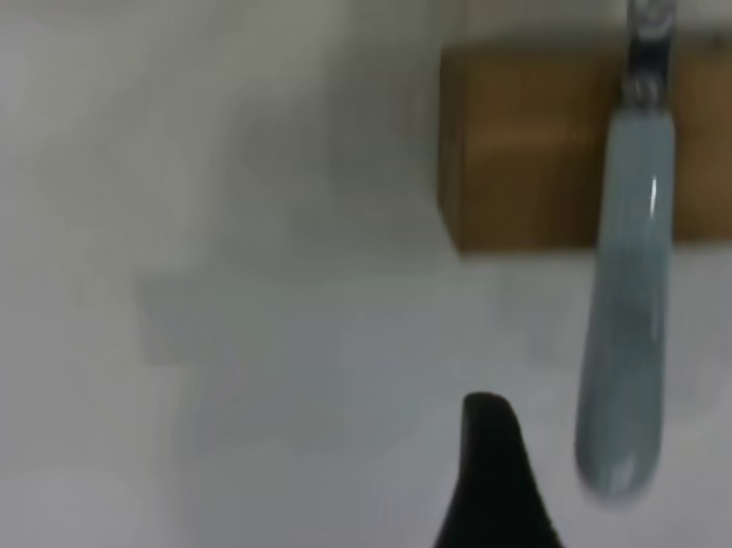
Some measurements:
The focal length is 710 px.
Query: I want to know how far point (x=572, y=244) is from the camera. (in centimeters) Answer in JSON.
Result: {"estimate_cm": 11.9}
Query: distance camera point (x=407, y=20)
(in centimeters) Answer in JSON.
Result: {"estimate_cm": 13.4}
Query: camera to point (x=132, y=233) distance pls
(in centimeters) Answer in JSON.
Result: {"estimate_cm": 14.8}
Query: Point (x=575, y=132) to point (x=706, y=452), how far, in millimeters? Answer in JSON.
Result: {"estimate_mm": 103}
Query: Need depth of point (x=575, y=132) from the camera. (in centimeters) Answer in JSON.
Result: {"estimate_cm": 11.2}
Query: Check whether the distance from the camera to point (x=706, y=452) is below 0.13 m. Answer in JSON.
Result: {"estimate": false}
